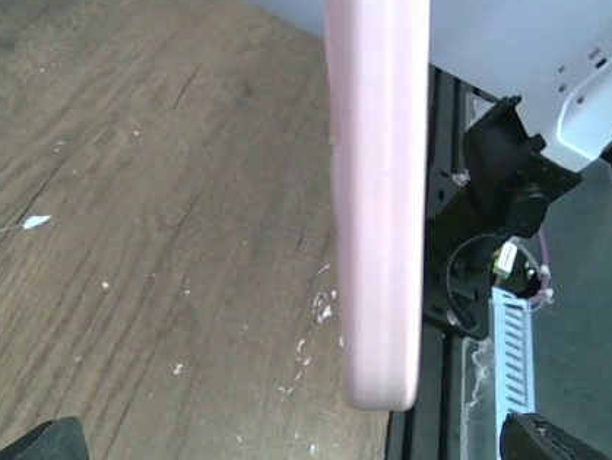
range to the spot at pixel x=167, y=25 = 59.9 centimeters.
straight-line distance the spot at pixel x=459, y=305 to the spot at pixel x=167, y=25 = 40.8 centimeters.
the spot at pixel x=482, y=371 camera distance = 47.5 centimeters.
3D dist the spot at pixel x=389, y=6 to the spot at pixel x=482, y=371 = 44.4 centimeters.
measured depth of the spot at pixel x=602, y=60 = 40.2 centimeters.
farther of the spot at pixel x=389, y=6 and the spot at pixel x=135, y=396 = The spot at pixel x=135, y=396.
